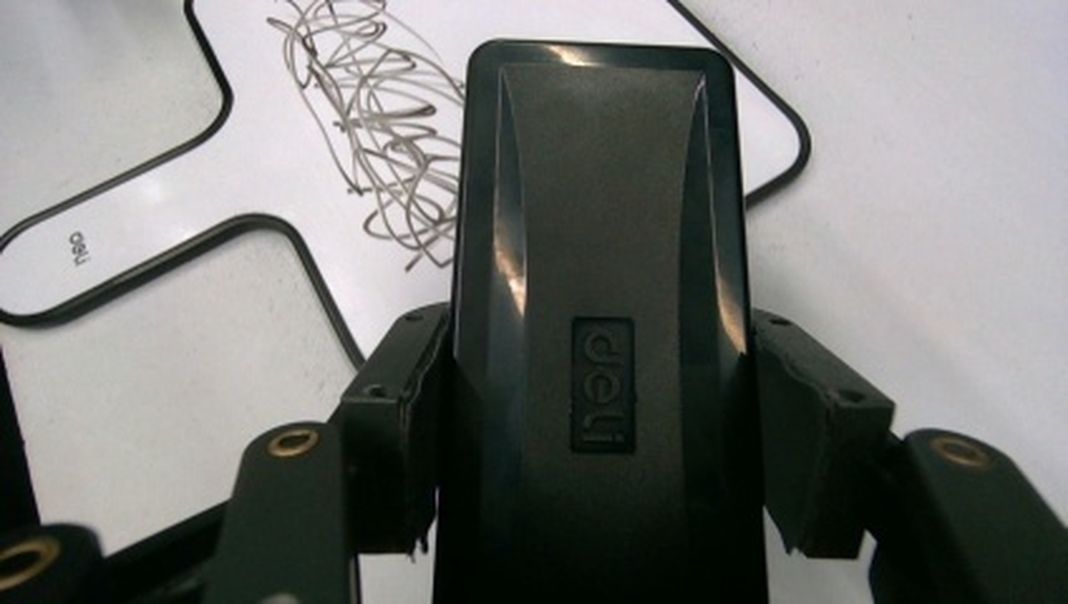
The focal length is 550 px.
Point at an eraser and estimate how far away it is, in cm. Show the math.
Position in the image: (593, 328)
Edge pixels: (454, 320), (746, 320)
Apparent size = 746 - 454 = 292 px
Actual size ≈ 4.1 cm
Distance from the camera = focal length * actual size / apparent size = 550 * 4.1 / 292 = 7.7 cm
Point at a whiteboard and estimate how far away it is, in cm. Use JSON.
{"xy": [253, 190], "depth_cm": 18.1}
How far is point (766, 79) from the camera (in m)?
0.192
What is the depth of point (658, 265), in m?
0.077
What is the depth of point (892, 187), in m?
0.173
